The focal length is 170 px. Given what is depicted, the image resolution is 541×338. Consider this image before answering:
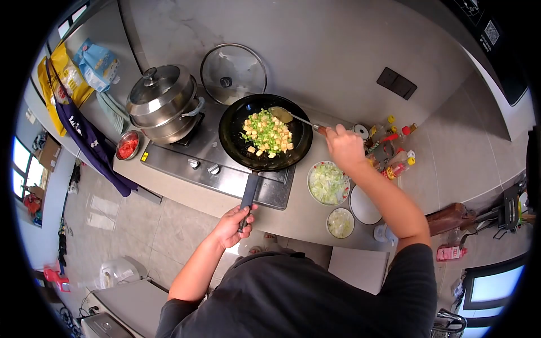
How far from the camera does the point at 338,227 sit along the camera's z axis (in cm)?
58.6

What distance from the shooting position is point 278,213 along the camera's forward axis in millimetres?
648

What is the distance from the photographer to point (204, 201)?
624 mm

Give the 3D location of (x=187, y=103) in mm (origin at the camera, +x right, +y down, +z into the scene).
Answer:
(-314, -233, 510)

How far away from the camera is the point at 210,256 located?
35.9 cm

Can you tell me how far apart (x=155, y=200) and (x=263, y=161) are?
4.210 ft

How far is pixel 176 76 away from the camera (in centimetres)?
44.2

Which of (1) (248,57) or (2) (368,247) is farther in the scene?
(1) (248,57)

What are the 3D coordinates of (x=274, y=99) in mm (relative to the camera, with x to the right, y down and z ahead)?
(-12, -293, 679)

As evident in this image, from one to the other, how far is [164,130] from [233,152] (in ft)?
0.96

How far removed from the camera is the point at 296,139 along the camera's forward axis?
0.69 m

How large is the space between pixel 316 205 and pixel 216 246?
42.1cm

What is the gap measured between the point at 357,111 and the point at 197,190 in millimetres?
852

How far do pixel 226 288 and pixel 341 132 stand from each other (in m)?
0.43

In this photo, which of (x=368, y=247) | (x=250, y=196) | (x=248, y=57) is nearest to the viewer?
(x=250, y=196)

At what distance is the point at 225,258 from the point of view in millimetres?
1354

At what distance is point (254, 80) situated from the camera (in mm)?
714

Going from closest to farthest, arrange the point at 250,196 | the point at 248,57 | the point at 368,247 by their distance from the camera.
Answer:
the point at 250,196 < the point at 368,247 < the point at 248,57

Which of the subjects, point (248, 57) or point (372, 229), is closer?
point (372, 229)

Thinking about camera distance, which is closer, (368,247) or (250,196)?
(250,196)

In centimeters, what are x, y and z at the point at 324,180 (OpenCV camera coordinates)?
(18.5, 4.1, 66.1)

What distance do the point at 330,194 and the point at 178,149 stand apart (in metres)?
0.70

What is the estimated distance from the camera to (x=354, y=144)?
1.173 ft
